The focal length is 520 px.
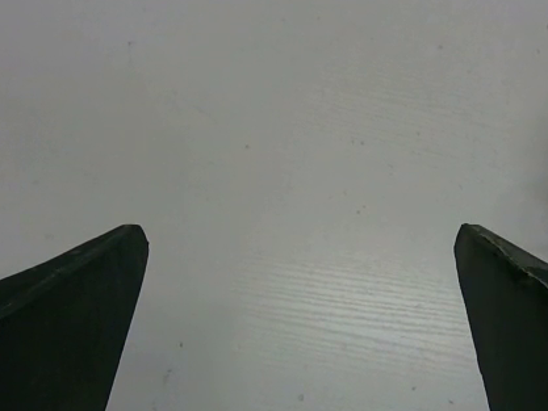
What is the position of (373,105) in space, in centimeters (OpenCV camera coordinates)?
(8.4, -8.4, 42.3)

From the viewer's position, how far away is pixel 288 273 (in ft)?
1.25

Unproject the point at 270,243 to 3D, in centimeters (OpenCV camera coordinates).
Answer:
(-0.2, 2.8, 38.5)

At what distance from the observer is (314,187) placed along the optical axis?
40.0cm

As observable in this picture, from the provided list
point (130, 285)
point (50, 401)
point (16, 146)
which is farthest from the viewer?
point (16, 146)

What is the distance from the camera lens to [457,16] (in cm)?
45.6

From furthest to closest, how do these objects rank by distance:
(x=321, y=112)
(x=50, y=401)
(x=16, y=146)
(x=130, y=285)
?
1. (x=321, y=112)
2. (x=16, y=146)
3. (x=130, y=285)
4. (x=50, y=401)

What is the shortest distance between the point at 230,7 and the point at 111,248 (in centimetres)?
34.3

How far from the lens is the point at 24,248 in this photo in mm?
363

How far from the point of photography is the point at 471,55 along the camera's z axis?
448 mm

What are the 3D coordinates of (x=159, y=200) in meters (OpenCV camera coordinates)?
(-0.082, -0.004, 0.382)

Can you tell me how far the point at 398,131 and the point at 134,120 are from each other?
0.690ft

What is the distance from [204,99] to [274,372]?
21.0 cm

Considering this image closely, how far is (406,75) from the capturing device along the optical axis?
434mm

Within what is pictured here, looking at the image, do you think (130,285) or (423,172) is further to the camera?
(423,172)

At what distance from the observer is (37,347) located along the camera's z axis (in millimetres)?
98

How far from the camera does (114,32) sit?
0.41m

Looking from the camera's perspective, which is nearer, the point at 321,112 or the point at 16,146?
the point at 16,146

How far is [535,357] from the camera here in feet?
0.31

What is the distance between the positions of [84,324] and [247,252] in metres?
0.27

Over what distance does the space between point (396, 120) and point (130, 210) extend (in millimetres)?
223

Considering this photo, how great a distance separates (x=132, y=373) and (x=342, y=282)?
15.8 centimetres

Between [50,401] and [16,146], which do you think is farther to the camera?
[16,146]
